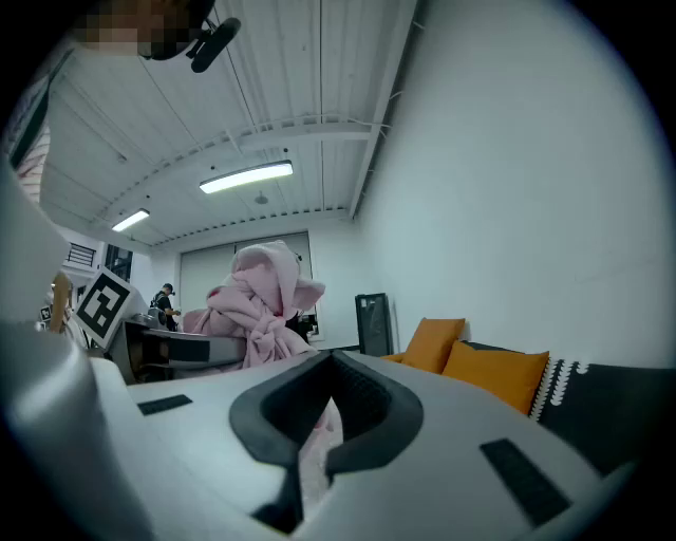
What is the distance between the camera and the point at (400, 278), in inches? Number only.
66.7
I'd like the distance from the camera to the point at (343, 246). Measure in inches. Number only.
122.5
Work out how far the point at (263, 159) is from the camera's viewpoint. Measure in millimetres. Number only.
1715
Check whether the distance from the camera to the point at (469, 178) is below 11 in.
no
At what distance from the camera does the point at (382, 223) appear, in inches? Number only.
79.7
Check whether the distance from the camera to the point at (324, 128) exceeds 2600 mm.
no
